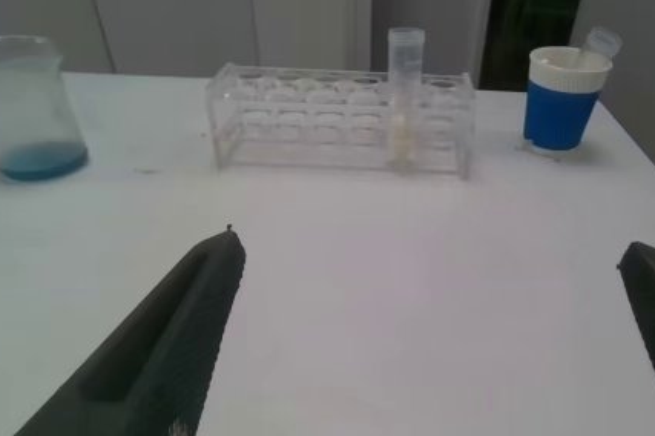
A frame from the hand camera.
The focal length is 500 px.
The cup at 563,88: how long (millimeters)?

104 mm.

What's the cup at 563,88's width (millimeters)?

62 mm.

